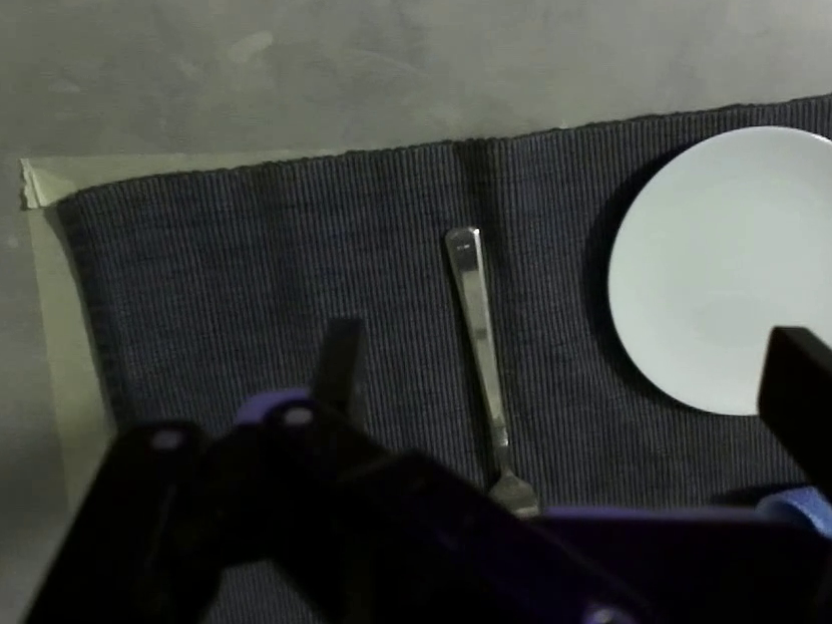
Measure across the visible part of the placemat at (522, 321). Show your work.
Actual span ≈ 18.3 cm
Endpoints: (500, 139), (544, 501)
Apparent span = sqrt((544 - 500)^2 + (501 - 139)^2) = 365 px
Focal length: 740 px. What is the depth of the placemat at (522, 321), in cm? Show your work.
Distance from the camera = focal length * actual span / apparent span = 740 * 18.3 / 365 = 37.1 cm
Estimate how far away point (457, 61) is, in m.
0.342
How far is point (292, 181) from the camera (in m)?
0.342
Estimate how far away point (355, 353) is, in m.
0.140
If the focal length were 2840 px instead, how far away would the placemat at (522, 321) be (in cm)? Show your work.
Distance from the camera = focal length * actual span / apparent span = 2840 * 18.3 / 365 = 142.4 cm
